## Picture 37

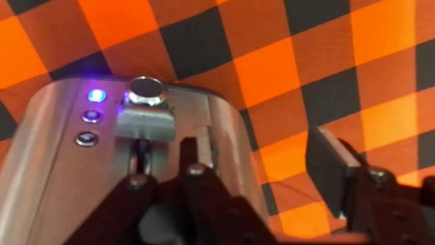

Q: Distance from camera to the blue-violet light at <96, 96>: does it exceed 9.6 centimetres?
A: yep
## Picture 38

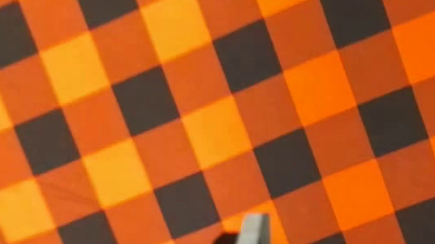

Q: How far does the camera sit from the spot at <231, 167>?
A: 43.4 centimetres
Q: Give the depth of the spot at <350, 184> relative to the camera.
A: 41.5 centimetres
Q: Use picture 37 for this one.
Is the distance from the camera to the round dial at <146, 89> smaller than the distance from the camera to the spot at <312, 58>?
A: yep
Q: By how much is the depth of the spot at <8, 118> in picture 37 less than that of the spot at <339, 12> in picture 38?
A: 15.3 centimetres
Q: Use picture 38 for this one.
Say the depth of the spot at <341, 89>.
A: 41.2 centimetres
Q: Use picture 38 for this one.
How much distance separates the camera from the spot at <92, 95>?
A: 45.4 centimetres
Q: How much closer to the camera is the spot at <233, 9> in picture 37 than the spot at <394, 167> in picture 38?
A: 17.6 centimetres
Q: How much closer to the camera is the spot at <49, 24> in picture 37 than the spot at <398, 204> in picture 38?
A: 18.4 centimetres
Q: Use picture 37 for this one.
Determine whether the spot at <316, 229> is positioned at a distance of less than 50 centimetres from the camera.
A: yep
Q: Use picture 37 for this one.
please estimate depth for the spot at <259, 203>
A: 18.4 centimetres
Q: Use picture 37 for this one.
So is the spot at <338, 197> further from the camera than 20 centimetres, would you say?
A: nope
